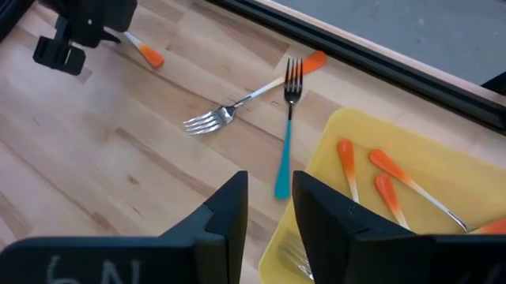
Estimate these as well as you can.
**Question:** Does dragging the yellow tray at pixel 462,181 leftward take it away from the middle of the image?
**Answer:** no

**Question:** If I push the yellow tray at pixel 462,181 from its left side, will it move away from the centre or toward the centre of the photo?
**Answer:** away from the centre

